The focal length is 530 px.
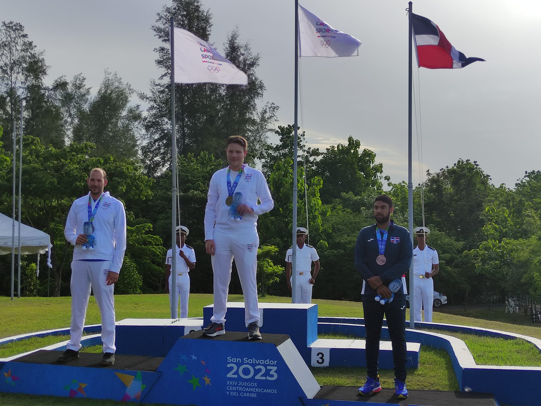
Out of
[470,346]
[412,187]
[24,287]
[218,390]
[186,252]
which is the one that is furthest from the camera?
[24,287]

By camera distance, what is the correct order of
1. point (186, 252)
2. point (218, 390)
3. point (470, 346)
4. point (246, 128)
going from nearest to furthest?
1. point (218, 390)
2. point (470, 346)
3. point (186, 252)
4. point (246, 128)

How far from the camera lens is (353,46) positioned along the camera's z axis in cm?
1097

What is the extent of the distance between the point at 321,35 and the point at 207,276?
73.2 ft

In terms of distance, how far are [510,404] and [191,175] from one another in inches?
1104

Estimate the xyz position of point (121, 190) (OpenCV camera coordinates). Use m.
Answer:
(-7.44, -0.61, 26.30)

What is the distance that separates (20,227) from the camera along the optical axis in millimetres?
19141

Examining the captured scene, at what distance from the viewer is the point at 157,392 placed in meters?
5.33

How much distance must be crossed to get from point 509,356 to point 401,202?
32446 mm

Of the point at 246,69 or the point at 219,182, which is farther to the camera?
the point at 246,69

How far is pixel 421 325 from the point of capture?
10008 millimetres

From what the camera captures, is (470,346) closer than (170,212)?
Yes

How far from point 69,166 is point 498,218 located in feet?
87.3

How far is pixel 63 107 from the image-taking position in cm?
3809

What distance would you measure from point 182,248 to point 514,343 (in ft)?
21.2

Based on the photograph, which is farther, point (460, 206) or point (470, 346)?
point (460, 206)

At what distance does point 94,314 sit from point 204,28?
1163 inches

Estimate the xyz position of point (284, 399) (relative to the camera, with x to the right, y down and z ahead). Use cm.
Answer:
(13, 187, 502)

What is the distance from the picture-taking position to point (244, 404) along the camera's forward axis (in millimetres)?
5105

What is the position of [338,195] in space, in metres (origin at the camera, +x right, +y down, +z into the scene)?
(5.47, -0.61, 42.56)

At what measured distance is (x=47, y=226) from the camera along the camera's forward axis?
91.8ft

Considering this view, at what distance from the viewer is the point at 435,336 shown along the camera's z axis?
8.19 meters

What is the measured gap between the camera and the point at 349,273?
3142 cm
